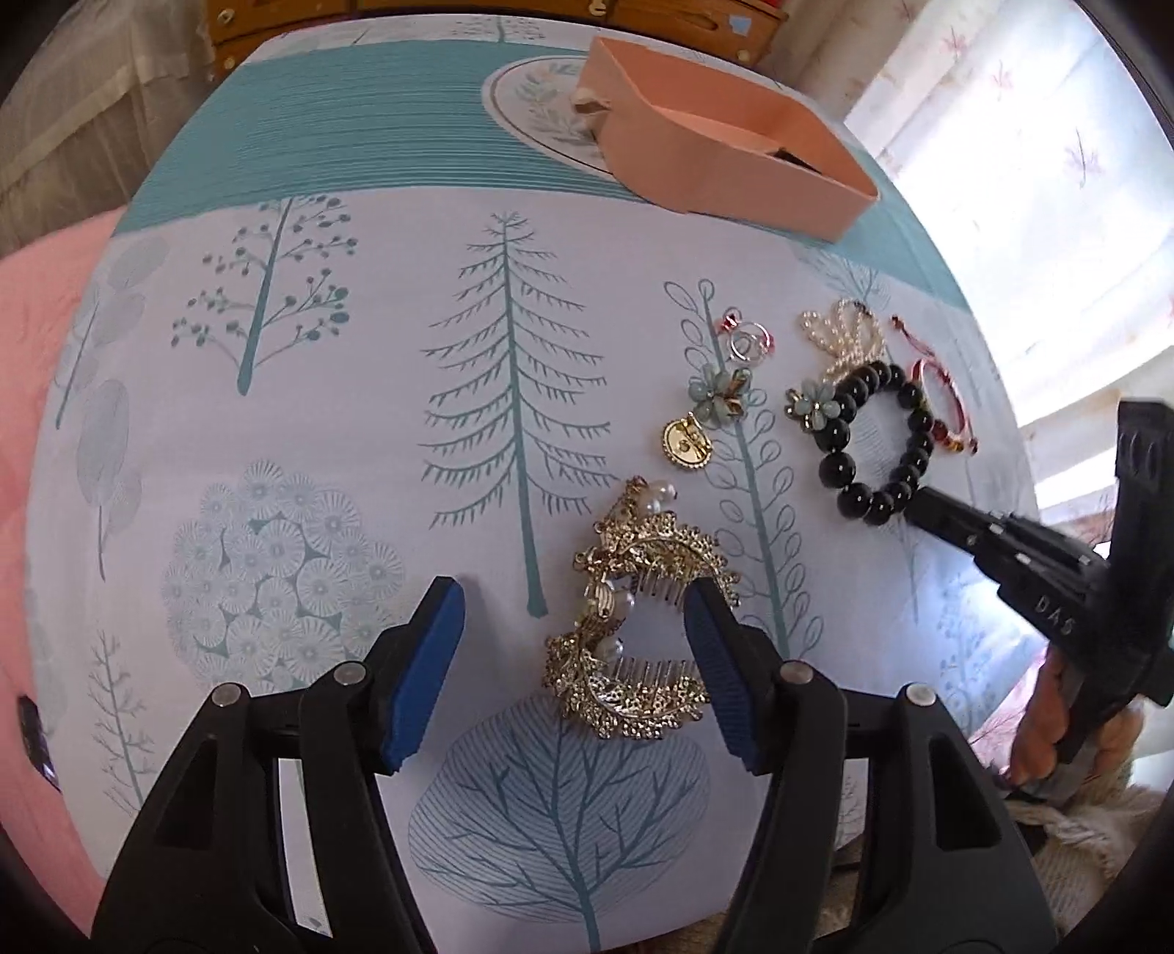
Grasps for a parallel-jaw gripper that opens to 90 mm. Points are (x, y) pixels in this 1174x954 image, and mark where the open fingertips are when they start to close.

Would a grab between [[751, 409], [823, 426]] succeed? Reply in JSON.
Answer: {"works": false, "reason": "misses"}

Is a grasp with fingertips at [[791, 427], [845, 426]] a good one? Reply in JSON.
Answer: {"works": false, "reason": "misses"}

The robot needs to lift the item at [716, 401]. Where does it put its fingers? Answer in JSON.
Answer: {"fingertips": [[671, 393], [756, 403]]}

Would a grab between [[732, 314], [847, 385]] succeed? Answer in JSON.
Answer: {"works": false, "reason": "slips"}

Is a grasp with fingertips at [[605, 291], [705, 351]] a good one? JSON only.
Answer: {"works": false, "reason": "misses"}

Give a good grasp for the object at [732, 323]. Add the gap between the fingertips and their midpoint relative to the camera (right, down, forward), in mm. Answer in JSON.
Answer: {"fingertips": [[698, 309], [786, 364]], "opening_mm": 46, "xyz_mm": [72, -53, 179]}

